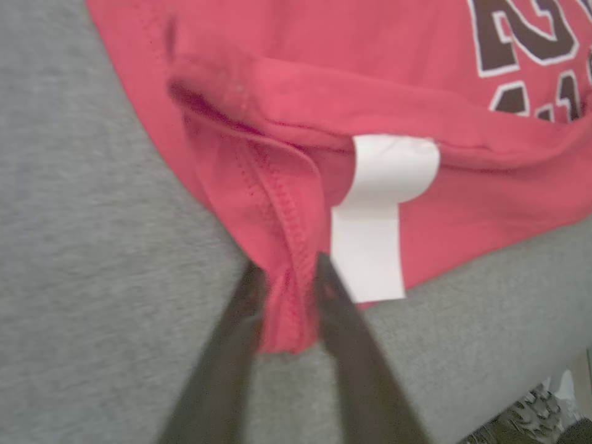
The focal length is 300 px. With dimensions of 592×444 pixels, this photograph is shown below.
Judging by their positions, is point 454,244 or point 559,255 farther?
point 559,255

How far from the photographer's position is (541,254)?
0.521 ft

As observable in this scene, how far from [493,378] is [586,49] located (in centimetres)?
18.6

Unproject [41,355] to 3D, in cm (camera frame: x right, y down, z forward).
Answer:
(-6.8, 3.5, 7.4)

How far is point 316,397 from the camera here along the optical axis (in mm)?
107

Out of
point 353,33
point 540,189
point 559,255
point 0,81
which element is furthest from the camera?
point 559,255

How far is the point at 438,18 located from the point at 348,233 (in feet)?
0.31

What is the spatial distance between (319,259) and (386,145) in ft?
0.13

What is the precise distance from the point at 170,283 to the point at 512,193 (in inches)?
5.33

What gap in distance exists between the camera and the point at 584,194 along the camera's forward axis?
0.14 m

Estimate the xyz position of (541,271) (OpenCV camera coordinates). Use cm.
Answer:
(13.3, 2.7, 16.1)

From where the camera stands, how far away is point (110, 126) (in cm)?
8.2

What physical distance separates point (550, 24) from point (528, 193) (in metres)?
0.10

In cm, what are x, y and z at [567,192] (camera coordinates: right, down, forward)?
(12.6, -1.4, 13.8)

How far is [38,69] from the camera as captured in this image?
0.08 metres

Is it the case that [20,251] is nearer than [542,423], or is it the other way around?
[20,251]

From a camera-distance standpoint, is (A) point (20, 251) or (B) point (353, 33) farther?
(B) point (353, 33)

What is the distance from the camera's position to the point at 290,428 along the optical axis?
105 millimetres

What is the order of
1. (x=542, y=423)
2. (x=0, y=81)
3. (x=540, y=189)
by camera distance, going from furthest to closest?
(x=542, y=423) > (x=540, y=189) > (x=0, y=81)

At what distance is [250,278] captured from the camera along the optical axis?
9.0 centimetres

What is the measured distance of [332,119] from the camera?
89mm

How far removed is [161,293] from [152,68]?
6.4 centimetres

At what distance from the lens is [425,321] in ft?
0.42
